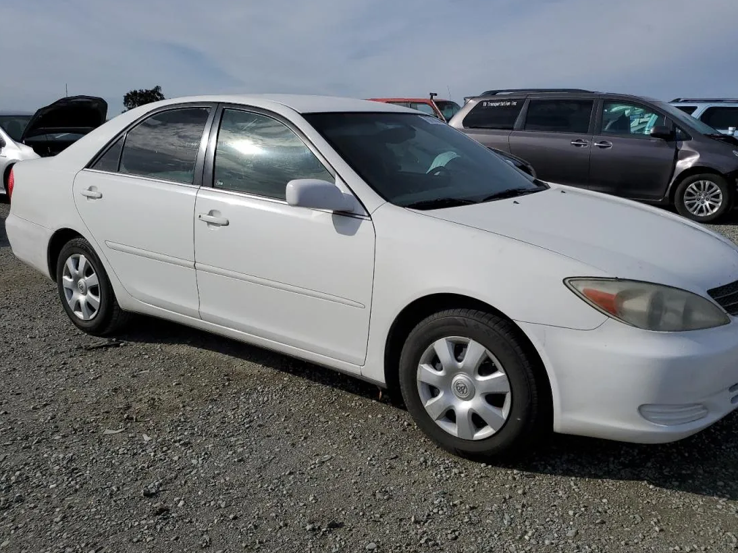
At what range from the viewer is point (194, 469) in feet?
9.88

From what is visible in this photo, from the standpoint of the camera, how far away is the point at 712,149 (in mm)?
9091

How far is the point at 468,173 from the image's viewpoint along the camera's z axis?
3787 mm

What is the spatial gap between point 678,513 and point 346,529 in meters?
1.27

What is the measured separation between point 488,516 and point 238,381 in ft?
5.80

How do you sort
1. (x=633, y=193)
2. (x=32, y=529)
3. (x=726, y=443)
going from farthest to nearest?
(x=633, y=193) > (x=726, y=443) > (x=32, y=529)

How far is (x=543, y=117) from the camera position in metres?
9.96

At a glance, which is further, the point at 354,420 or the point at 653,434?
the point at 354,420

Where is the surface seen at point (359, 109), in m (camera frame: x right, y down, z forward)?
(-0.05, -0.95, 3.97)

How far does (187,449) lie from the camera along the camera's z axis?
10.5 feet

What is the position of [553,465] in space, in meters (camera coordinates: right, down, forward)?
(0.80, 0.82, 3.00)

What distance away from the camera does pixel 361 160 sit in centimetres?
344

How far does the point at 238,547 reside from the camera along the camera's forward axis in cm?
249

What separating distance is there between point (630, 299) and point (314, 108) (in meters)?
1.98

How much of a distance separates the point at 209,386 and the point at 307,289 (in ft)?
3.17

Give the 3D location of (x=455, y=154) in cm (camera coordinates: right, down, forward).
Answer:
(49, -69, 396)

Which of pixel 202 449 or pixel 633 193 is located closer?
pixel 202 449

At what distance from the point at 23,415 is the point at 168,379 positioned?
752mm

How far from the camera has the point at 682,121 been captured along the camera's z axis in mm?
9427

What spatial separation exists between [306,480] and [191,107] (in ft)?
7.55

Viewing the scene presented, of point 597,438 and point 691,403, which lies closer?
point 691,403

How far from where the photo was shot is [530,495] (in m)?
2.79

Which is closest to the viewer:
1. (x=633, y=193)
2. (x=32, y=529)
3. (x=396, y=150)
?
(x=32, y=529)
